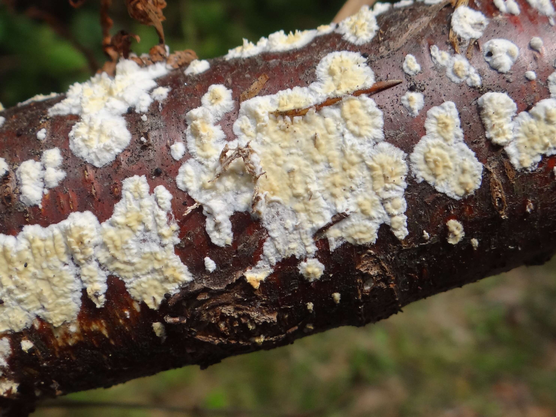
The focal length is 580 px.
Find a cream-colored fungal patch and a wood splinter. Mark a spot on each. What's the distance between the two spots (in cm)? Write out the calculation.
Cream-colored fungal patch: at (299, 167), depth ≈ 11.3 cm
Wood splinter: at (339, 98), depth ≈ 11.3 cm
Difference in the image plane ≈ 1.5 cm
Depth difference = 11.3 − 11.3 = 0.0 cm
Straight-line distance = √(difference in the image plane² + depth difference²) = √(1.5² + 0.0²) = 1.5 cm
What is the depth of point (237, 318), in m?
0.119
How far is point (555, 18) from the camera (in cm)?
11.8
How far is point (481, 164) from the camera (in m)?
0.113
